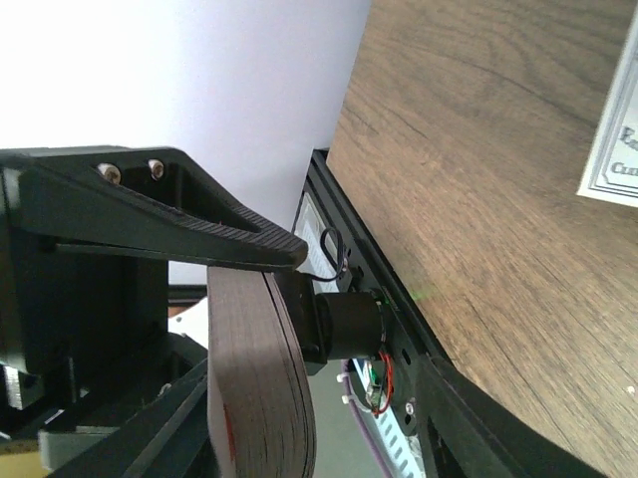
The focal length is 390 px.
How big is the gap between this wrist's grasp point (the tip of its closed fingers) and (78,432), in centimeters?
9.2

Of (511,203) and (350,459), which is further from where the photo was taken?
(350,459)

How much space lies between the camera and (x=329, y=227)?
0.50m

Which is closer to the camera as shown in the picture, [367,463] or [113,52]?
[367,463]

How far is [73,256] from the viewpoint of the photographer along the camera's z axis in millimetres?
126

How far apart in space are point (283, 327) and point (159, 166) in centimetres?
8.4

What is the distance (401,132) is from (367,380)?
24.7 cm

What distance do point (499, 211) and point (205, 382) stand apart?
0.768ft

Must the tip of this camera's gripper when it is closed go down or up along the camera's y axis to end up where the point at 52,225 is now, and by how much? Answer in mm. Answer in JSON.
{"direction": "up", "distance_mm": 38}

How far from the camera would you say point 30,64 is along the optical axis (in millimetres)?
429

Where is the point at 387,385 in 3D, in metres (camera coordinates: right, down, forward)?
(0.064, 0.134, 0.353)

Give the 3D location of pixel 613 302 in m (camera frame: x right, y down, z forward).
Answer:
(0.145, 0.031, 0.188)

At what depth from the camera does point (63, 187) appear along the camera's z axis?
0.10 meters

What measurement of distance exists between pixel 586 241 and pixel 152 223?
8.23 inches

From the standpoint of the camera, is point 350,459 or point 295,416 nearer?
point 295,416

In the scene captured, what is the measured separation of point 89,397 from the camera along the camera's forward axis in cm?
14.2

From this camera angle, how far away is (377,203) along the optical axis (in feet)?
1.33

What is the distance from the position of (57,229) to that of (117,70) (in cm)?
43.6

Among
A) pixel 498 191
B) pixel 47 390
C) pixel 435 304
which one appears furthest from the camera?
pixel 435 304

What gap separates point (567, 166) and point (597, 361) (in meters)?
0.10

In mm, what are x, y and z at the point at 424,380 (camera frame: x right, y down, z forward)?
(25, 33, 89)

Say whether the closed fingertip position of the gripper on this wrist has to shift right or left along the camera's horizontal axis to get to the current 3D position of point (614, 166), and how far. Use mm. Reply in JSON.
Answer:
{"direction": "right", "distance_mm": 131}

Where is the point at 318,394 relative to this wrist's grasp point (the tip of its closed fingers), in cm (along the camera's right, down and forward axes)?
(0.0, 17.9, 43.4)

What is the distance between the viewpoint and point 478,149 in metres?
0.28

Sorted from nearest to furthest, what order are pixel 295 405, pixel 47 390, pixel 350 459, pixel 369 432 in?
1. pixel 295 405
2. pixel 47 390
3. pixel 369 432
4. pixel 350 459

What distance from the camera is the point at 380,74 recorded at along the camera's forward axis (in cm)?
40.9

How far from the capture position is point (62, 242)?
11.2 centimetres
